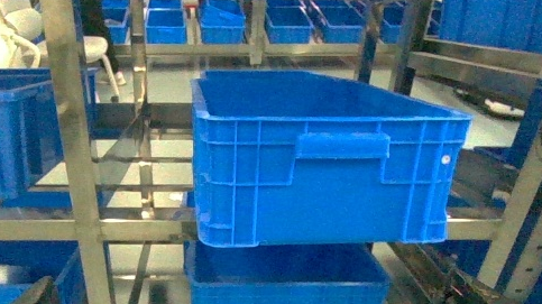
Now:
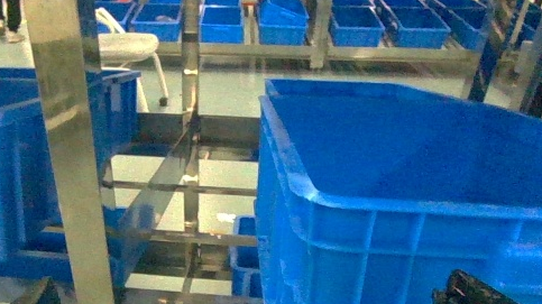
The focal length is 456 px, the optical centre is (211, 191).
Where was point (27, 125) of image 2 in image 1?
[27, 102]
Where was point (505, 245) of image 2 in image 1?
[301, 135]
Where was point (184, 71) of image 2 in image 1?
[134, 69]
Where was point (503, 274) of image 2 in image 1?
[301, 149]
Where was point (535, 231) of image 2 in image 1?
[316, 127]
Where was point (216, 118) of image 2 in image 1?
[163, 105]
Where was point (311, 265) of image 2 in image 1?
[209, 154]
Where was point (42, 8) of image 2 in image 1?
[52, 23]
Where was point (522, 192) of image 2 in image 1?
hidden
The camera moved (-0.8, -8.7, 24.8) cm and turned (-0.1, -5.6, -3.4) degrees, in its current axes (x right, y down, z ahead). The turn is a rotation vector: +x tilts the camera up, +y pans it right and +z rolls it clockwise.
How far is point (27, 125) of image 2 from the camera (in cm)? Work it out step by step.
Match in image 1: (27, 102)
Lens distortion: small
Corrected for the turn = (27, 102) rotated by (0.1, 5.6, 3.4) degrees = (82, 95)
Shift in x = 82 - 27 = 55 px
Pixels from centre = 82 - 211 = -129 px
Depth = (focal length * move right - pixels from centre * move ahead) / shift = (456 * (-0.8) - (-129) * 24.8) / 55 = (-364.8 - (-3199.2)) / 55 = 2834.4 / 55 = 51.5 cm
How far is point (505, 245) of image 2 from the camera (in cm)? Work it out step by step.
Match in image 1: (301, 135)
Lens distortion: small
Corrected for the turn = (301, 135) rotated by (0.1, 5.6, 3.4) degrees = (352, 140)
Shift in x = 352 - 505 = -153 px
Pixels from centre = 352 - 211 = 141 px
Depth = (focal length * move right - pixels from centre * move ahead) / shift = (456 * (-0.8) - 141 * 24.8) / (-153) = (-364.8 - 3496.8) / (-153) = -3861.6 / (-153) = 25.2 cm
